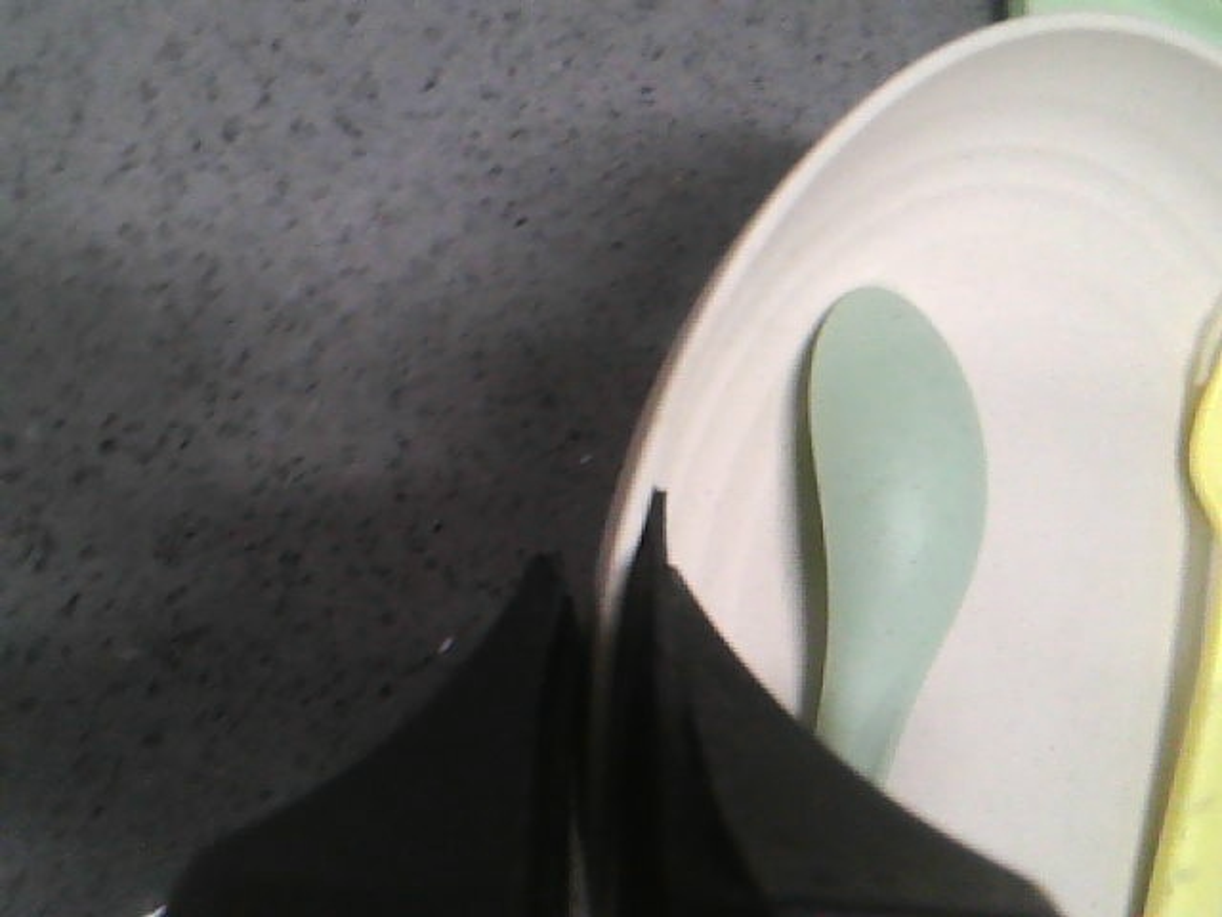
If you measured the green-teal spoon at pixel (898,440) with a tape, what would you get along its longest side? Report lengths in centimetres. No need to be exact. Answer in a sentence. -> Judging from the image, the green-teal spoon at pixel (898,440) is about 8 centimetres long.
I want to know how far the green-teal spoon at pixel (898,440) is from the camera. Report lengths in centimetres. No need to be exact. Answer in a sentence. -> Measured from the camera, the green-teal spoon at pixel (898,440) is 18 centimetres away.
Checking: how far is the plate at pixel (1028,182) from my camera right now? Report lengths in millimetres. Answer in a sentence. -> In camera coordinates, the plate at pixel (1028,182) has a depth of 185 millimetres.
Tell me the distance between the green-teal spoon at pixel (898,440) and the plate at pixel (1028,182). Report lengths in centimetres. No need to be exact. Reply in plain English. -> Straight-line distance, the green-teal spoon at pixel (898,440) to the plate at pixel (1028,182): 6 centimetres.
